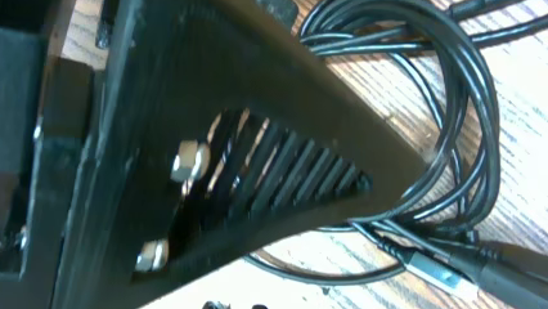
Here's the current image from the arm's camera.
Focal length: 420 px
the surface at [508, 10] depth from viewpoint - 0.19 meters
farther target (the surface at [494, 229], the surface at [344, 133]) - The surface at [494, 229]
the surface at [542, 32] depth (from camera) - 0.18 meters
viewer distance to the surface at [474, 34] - 0.19 meters
